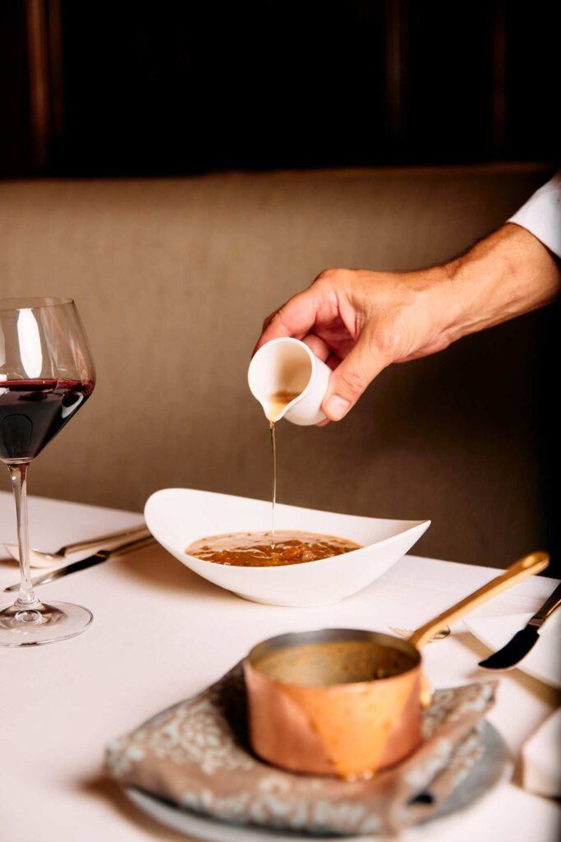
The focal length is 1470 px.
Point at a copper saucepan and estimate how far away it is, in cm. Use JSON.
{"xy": [350, 691], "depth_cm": 69.9}
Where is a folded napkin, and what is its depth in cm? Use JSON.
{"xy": [278, 797], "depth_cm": 69.7}
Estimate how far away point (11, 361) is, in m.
0.981
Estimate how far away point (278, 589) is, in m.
0.996
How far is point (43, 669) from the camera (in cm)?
91.5
